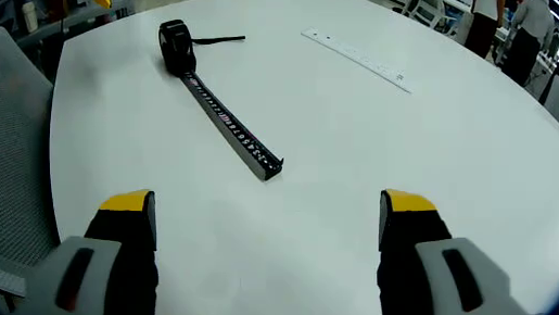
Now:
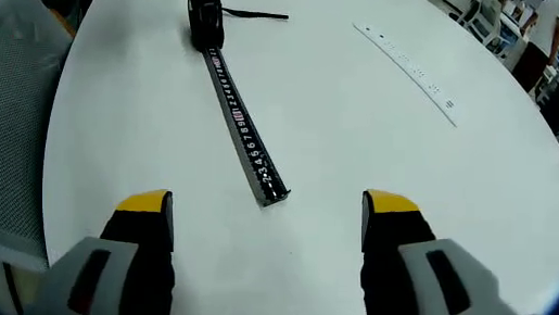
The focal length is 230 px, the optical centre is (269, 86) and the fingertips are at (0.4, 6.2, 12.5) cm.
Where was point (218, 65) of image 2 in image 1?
[196, 84]
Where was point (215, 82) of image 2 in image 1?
[197, 97]
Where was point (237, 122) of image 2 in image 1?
[225, 122]
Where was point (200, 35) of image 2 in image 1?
[174, 62]
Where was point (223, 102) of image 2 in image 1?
[208, 111]
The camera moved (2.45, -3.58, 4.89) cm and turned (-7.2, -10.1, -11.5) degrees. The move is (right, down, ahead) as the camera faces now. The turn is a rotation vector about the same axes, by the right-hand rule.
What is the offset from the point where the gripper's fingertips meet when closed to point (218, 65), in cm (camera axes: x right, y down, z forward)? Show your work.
Match in image 1: (196, 84)
Lens distortion: too large to triangulate
Depth by eye ~ 31.1 cm
Right of the camera = (x - centre x) * depth / focal length = (218 - 269) * 31.1 / 230 = -6.9 cm
Down from the camera = (y - centre y) * depth / focal length = (65 - 86) * 31.1 / 230 = -2.8 cm
From the fingertips = (right, down, depth) - fingertips = (-6.9, -2.8, 31.1) - (0.4, 6.2, 12.5) = (-7.3, -9.0, 18.6) cm
Between the fingers? no
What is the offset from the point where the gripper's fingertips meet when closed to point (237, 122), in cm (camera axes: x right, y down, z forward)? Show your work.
Match in image 1: (225, 122)
Lens distortion: small
Corrected for the turn = (225, 122) rotated by (7.2, 10.1, 11.5) degrees = (263, 87)
Shift in y = 87 - 122 = -35 px
Pixels from centre = 87 - 86 = 1 px
Depth = (focal length * move down - pixels from centre * move ahead) / shift = (230 * (-3.58) - 1 * 4.89) / (-35) = (-823.4 - 4.89) / (-35) = -828.29 / (-35) = 23.7 cm
Right of the camera = (x - centre x) * depth / focal length = (237 - 269) * 23.7 / 230 = -3.3 cm
Down from the camera = (y - centre y) * depth / focal length = (122 - 86) * 23.7 / 230 = 3.7 cm
From the fingertips = (right, down, depth) - fingertips = (-3.3, 3.7, 23.7) - (0.4, 6.2, 12.5) = (-3.7, -2.5, 11.2) cm
Between the fingers? no
